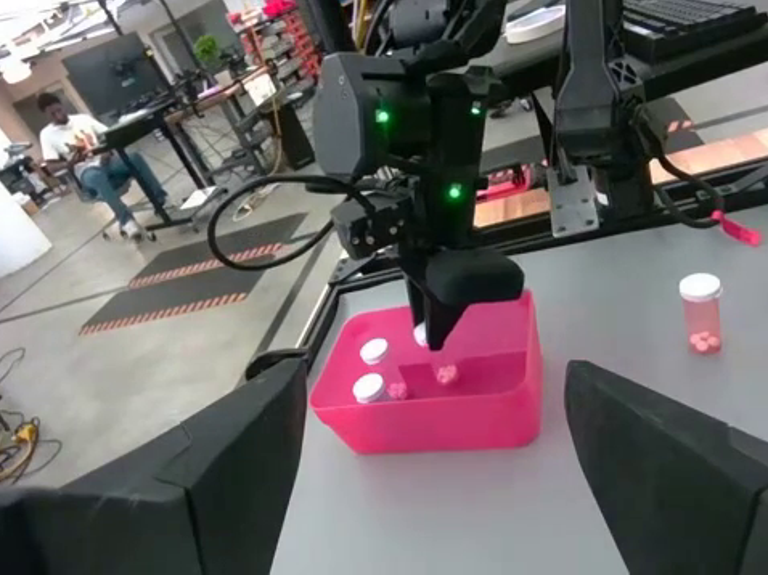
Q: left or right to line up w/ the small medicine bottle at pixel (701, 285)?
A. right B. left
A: A
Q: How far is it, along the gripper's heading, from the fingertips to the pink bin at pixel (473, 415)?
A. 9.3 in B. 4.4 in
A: A
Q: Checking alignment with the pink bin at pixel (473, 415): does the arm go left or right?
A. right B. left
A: A
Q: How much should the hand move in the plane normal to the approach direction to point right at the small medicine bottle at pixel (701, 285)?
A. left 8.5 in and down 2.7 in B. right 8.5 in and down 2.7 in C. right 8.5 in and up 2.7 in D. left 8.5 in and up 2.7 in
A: B
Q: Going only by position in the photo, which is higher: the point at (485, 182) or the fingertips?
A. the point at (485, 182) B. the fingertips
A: A
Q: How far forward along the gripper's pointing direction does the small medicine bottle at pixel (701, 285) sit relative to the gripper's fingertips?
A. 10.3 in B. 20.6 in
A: A
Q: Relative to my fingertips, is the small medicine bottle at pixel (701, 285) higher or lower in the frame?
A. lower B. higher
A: B
